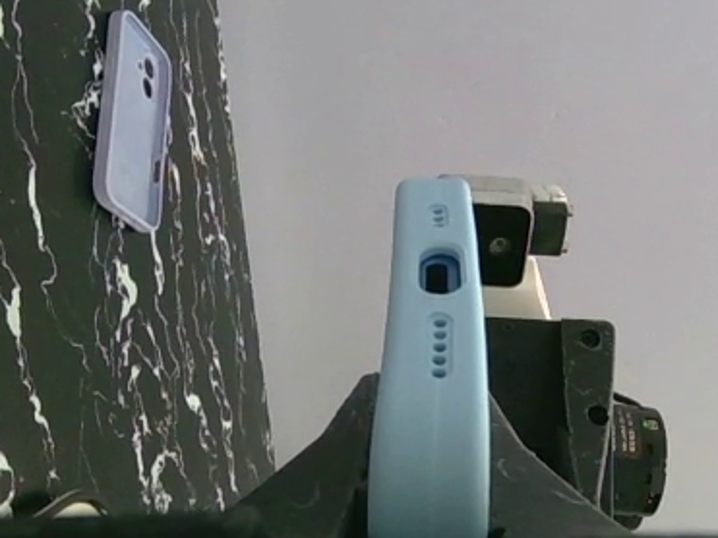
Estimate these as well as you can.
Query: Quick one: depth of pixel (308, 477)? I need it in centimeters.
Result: About 9.3 centimeters.
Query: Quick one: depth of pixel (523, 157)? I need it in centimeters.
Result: About 80.5 centimeters.
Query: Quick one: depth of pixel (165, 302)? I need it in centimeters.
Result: About 61.7 centimeters.
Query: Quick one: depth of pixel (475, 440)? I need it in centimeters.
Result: About 8.2 centimeters.
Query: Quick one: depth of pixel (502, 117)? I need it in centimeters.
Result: About 80.3 centimeters.
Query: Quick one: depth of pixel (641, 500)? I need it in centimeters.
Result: About 33.7 centimeters.
